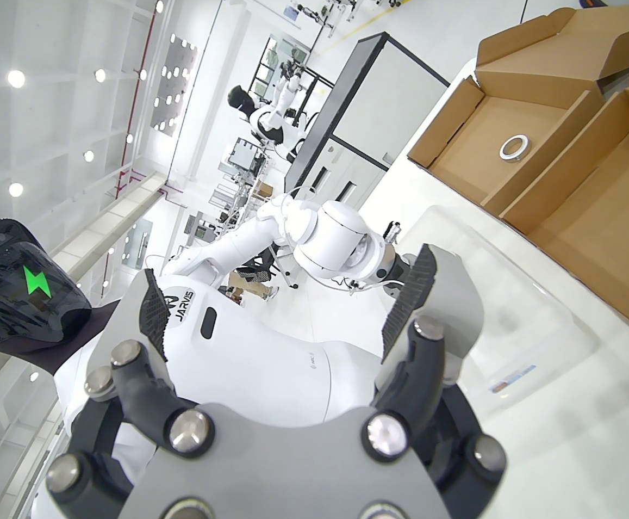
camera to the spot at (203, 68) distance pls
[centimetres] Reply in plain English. The distance from the camera to the spot at (203, 68) is 431.5 cm.
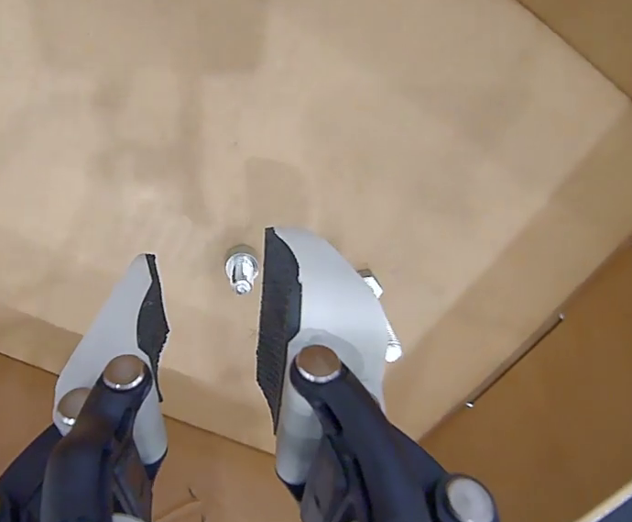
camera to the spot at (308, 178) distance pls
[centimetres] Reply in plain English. The distance from the camera to the spot at (308, 178) is 15.1 cm.
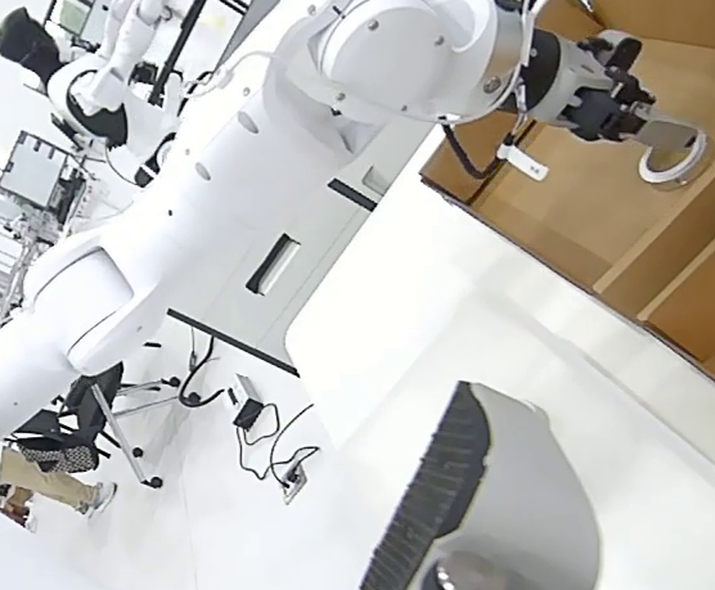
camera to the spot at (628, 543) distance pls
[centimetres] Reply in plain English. The distance from the camera to the spot at (628, 543) is 45.5 cm.
